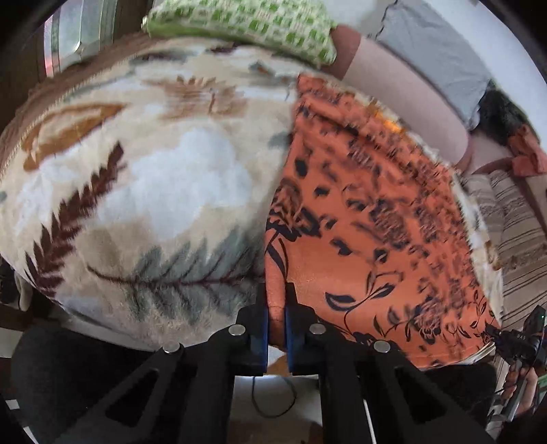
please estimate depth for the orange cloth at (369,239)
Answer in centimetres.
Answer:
Estimated at 19.3cm.
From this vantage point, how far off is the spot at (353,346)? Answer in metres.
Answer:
About 0.069m from the camera.
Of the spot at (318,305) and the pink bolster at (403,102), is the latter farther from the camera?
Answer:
yep
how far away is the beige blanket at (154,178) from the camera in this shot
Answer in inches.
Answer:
It's 5.6in away.
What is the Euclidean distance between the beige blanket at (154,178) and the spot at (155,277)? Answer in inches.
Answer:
roughly 3.0in
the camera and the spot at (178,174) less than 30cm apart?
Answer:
yep
